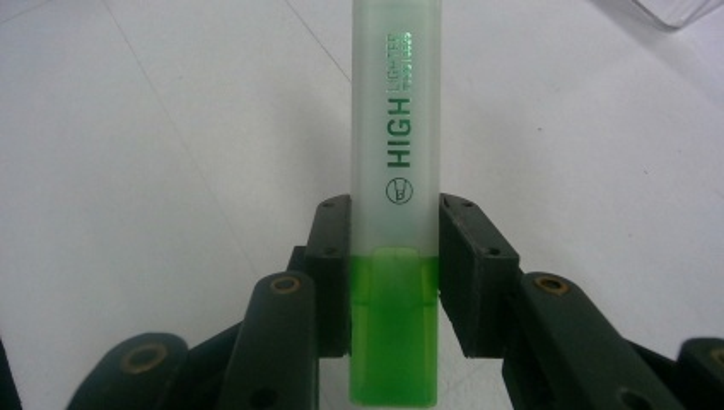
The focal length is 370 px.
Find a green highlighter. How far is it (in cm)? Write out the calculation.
Pixel: (395, 43)
Edges: (353, 202), (436, 203)
Size in pixels = sqrt((436 - 353)^2 + (203 - 202)^2) = 83 px
Real size ≈ 1.9 cm
Depth = focal length * real size / size in pixels = 370 * 1.9 / 83 = 8.5 cm
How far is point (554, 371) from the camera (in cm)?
5.4
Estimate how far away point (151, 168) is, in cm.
18.4
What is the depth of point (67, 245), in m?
0.172
